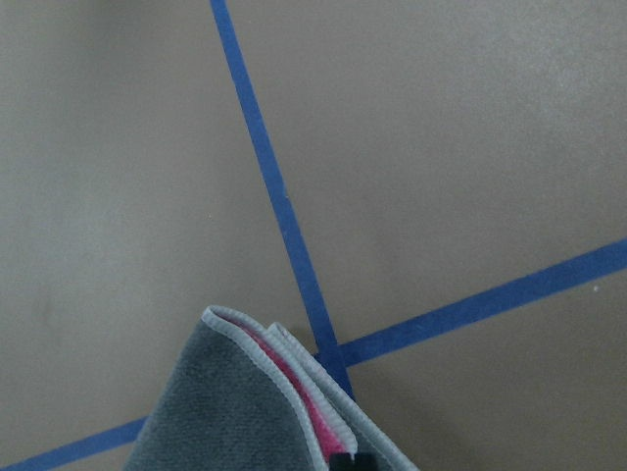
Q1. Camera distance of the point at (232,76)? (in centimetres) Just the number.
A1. 26.4

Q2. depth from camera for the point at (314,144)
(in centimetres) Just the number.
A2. 23.0

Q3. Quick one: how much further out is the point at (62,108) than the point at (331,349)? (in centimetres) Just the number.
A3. 12.3

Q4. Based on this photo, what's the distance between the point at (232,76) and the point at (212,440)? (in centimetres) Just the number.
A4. 19.4

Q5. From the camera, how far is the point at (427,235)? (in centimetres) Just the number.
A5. 19.7

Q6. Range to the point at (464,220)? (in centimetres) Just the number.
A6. 19.1

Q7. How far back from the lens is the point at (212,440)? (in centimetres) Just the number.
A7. 18.9

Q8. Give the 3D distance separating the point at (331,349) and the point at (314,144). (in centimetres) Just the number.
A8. 10.1

